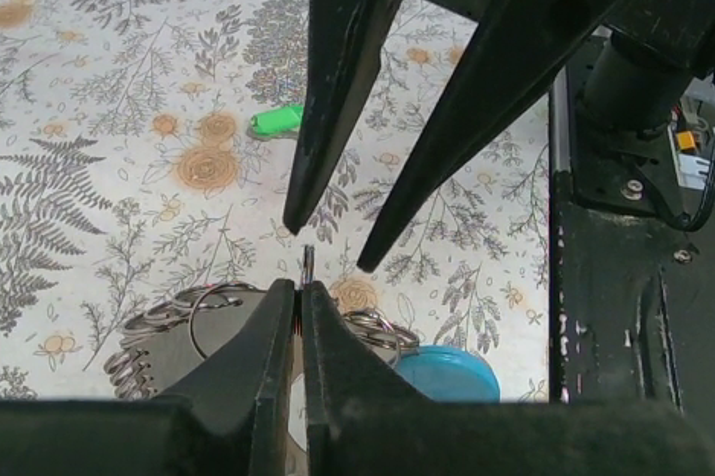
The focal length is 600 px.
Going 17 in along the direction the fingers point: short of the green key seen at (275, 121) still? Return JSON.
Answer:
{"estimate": false}
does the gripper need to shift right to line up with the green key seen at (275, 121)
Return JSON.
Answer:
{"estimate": false}
